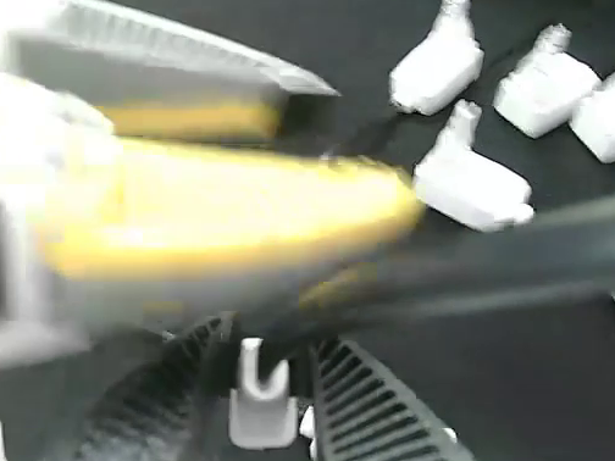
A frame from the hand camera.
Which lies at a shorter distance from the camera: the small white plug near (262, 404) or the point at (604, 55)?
the small white plug near (262, 404)
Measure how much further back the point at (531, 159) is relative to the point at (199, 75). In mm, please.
167 mm
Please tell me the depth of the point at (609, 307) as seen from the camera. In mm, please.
238 mm
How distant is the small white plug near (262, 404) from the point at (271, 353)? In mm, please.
14 mm
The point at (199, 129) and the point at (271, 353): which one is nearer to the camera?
the point at (271, 353)
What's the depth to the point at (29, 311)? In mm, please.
72 mm
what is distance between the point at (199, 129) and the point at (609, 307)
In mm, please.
195 mm
